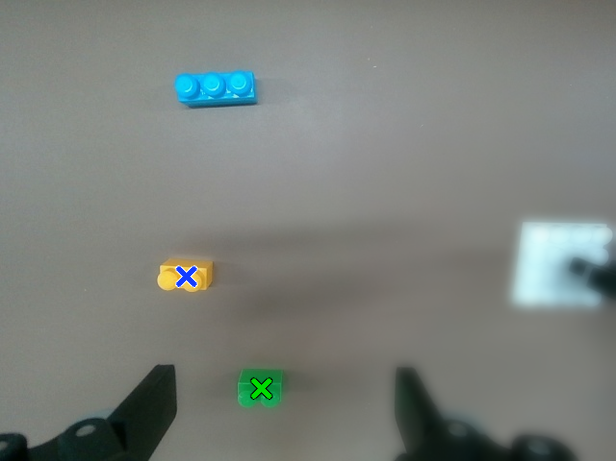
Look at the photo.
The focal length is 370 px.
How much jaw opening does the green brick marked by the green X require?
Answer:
0.06 m
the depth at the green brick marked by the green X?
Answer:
0.53 m
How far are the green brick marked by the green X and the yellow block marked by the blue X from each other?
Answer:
0.20 m
